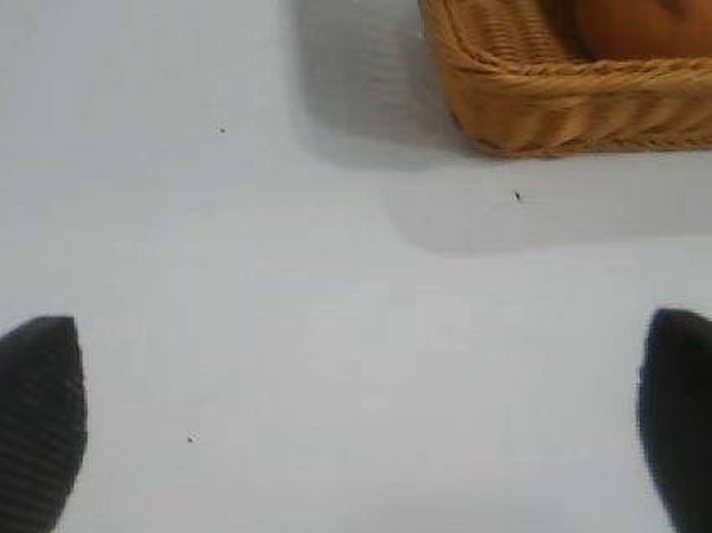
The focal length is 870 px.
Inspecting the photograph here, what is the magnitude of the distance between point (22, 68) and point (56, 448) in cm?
42.5

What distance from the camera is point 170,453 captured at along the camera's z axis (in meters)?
0.374

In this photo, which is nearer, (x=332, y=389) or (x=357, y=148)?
(x=332, y=389)

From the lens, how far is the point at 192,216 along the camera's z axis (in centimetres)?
44.0

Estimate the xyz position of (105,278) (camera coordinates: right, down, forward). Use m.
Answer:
(-0.119, 0.005, 0.418)

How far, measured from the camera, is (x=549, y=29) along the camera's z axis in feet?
1.717

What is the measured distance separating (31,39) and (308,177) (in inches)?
7.51

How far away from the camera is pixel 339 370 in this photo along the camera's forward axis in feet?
1.305

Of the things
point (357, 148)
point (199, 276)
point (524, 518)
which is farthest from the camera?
point (357, 148)

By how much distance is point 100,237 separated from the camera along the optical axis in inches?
16.90

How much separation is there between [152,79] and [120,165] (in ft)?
0.214

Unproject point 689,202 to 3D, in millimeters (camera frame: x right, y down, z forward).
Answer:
(178, -34, 461)

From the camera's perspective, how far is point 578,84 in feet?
1.274

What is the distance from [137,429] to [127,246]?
9.5cm

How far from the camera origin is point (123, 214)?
0.438m

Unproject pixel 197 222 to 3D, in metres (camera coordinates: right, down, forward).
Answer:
(-0.079, -0.022, 0.438)

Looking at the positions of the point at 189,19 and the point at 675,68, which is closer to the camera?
the point at 675,68

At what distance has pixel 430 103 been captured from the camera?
493mm

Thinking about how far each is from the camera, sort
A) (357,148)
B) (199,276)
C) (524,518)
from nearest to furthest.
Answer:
(524,518) < (199,276) < (357,148)

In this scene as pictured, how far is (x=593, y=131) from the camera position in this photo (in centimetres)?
44.5

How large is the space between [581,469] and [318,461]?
112mm

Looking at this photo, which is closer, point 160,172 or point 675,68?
point 675,68

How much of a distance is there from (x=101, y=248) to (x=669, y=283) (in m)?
0.280
